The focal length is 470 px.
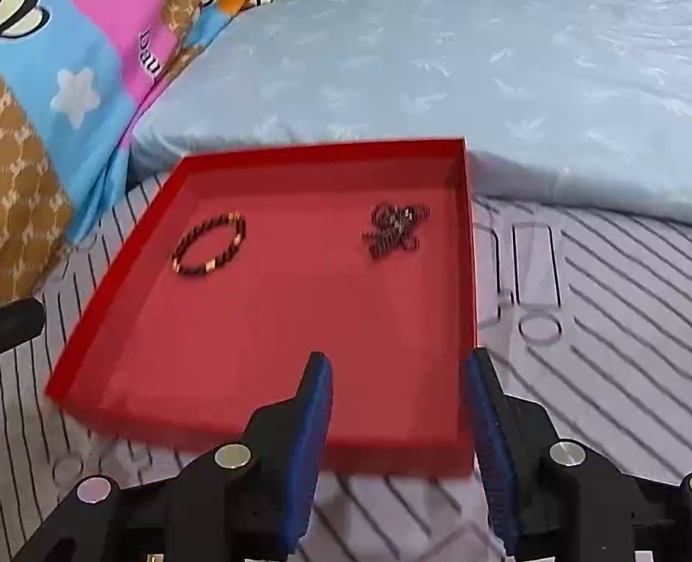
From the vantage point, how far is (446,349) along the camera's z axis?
26.9 centimetres

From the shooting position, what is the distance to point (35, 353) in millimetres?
322

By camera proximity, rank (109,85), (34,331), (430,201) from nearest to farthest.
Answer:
1. (34,331)
2. (430,201)
3. (109,85)

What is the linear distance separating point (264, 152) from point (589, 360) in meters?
0.288

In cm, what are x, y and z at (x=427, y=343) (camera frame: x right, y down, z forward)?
(4.8, 3.8, 27.6)

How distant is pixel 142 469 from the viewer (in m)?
0.246

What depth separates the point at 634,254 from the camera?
0.944 ft

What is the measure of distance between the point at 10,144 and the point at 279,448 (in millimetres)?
429

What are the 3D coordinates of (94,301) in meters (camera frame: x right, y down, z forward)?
(-0.168, 0.015, 0.282)

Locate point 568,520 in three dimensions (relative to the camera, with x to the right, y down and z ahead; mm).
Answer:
(33, 37, 59)

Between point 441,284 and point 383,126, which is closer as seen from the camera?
point 441,284

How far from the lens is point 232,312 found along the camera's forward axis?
319mm

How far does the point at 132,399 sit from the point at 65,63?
13.80 inches

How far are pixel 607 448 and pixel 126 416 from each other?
0.246 m

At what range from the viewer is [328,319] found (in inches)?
11.90

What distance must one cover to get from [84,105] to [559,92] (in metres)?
0.483

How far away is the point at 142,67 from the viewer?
0.494m

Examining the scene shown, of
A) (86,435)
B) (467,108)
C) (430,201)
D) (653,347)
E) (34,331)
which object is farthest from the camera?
(467,108)

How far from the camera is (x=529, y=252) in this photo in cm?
30.9

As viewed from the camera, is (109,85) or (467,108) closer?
(467,108)

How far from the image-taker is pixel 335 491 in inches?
8.79

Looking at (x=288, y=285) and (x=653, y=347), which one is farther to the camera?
(x=288, y=285)

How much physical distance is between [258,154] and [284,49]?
266 mm
